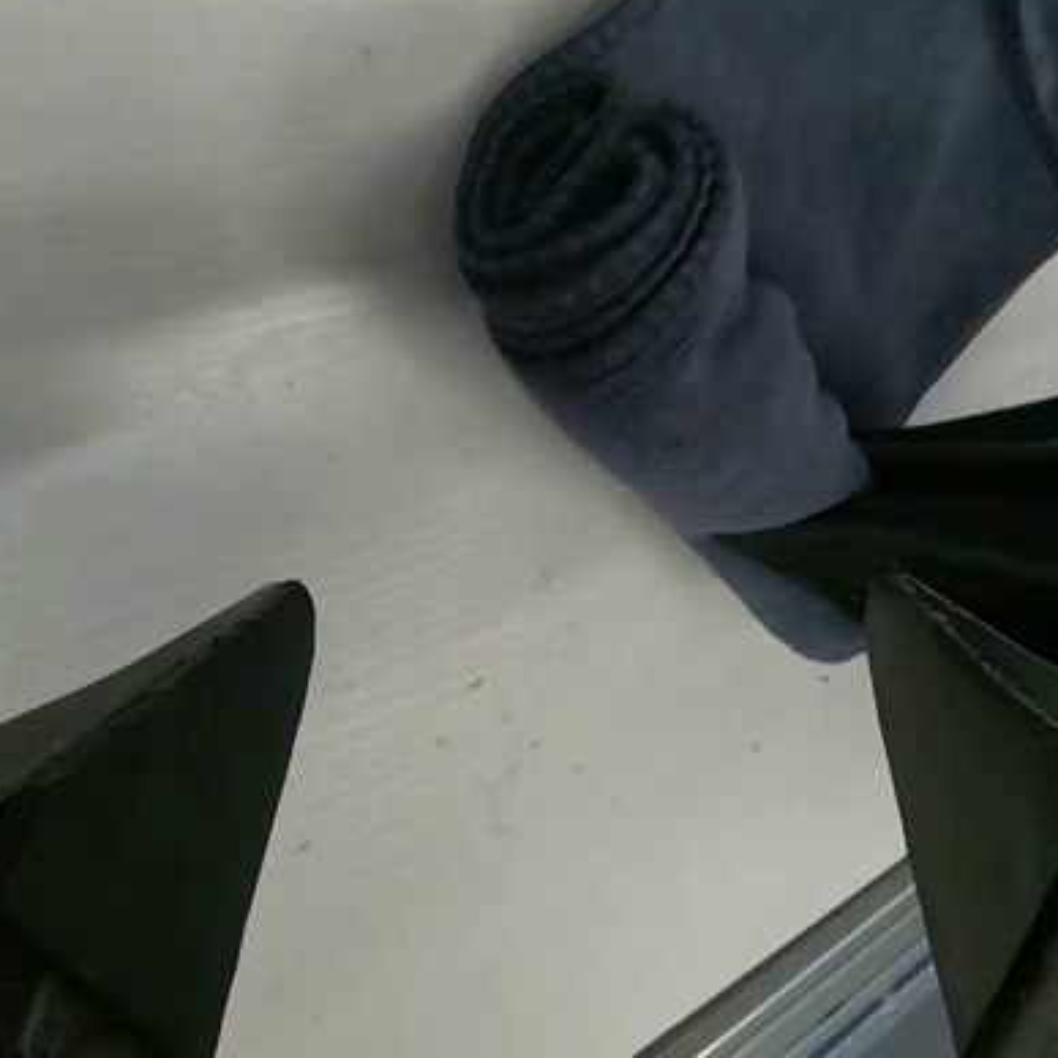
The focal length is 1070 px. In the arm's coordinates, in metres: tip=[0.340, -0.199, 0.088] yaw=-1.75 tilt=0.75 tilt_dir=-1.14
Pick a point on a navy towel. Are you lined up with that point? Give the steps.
Navy towel: at (775, 320)
Going straight down, the gripper lands at: (364, 407)
Gap right in the image ~ 0.064 m
Gap up in the image ~ 0.018 m
Image right, in the arm's axes = (cos(yaw), sin(yaw)) = (cos(-1.75), sin(-1.75)) = (-0.178, -0.984)
Image up, in the arm's axes = (-sin(yaw), cos(yaw)) = (0.984, -0.178)
Move = gap right * image right + gap up * image up = 0.064 * (-0.178, -0.984) + 0.018 * (0.984, -0.178) = (0.006, -0.066) m
Goal = tip + move = (0.340, -0.199) + (0.006, -0.066) = (0.346, -0.265) m
Length of the move = sqrt(0.006**2 + (-0.066)**2) = 0.066 m
Lined up (within 0.02 m)? 0.066 >= 0.02, so no
